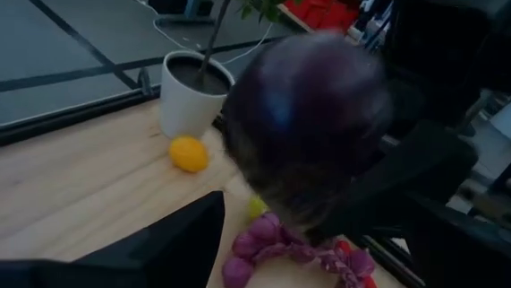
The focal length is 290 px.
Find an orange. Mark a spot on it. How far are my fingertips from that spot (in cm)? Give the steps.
Where the fingertips would meet: pixel (315, 206), depth ~ 11.0 cm
Orange: pixel (188, 150), depth ~ 51.8 cm
Ahead = object depth - fingertip depth = 51.8 - 11.0 = 40.8 cm
Right of the fingertips ~ -18.9 cm
Down from the fingertips ~ -2.9 cm
Straight-line distance = sqrt(ahead**2 + right**2 + down**2) = sqrt(40.8**2 + (-18.9)**2 + (-2.9)**2) = 45.1 cm
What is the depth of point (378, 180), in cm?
12.6
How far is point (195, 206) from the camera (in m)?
0.090
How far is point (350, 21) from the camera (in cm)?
202.5
